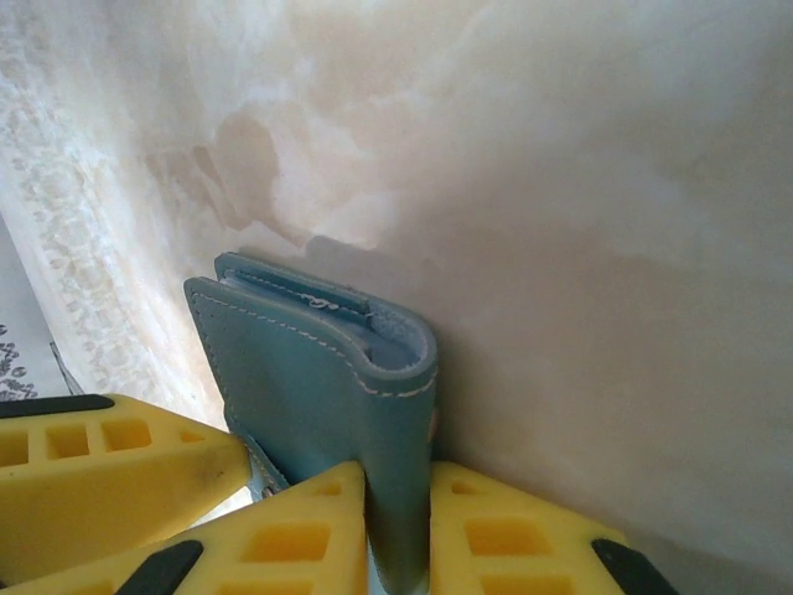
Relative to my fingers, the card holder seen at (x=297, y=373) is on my left.
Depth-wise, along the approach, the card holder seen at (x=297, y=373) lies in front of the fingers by 7 mm.
